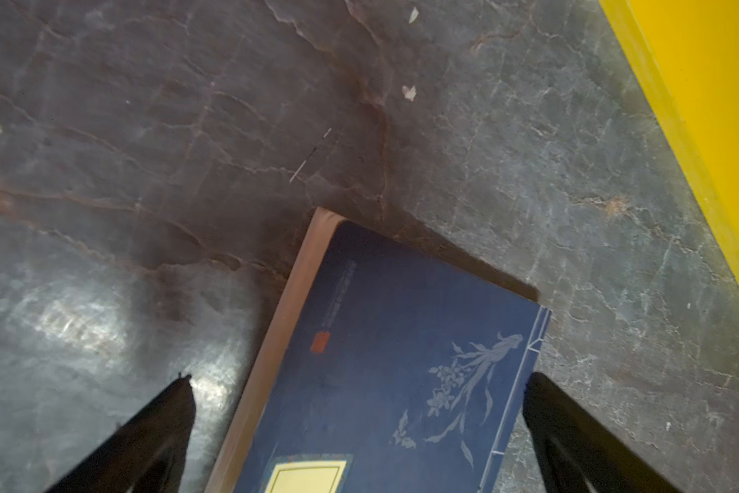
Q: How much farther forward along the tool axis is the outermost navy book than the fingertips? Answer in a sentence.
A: The gripper's remaining advance to be level with the outermost navy book is 1.2 inches.
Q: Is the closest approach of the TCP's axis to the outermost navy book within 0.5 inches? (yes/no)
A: no
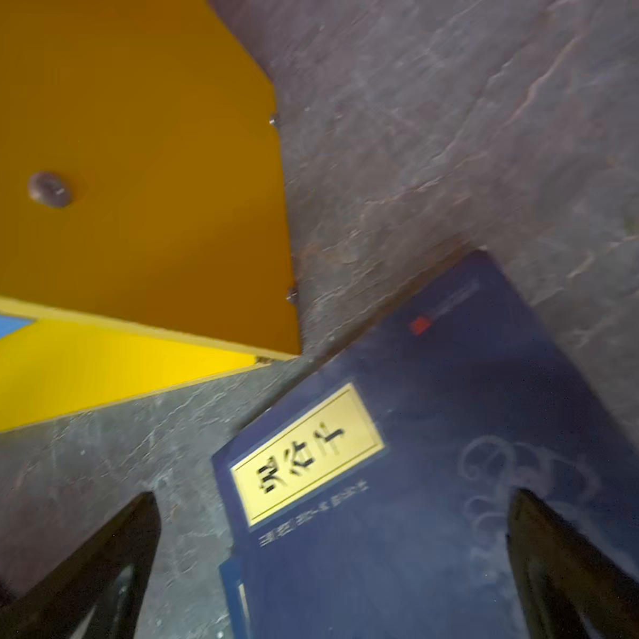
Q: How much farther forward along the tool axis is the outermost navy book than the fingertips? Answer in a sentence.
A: The gripper's remaining advance to be level with the outermost navy book is 1.9 inches.
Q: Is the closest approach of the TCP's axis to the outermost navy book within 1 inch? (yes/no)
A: no
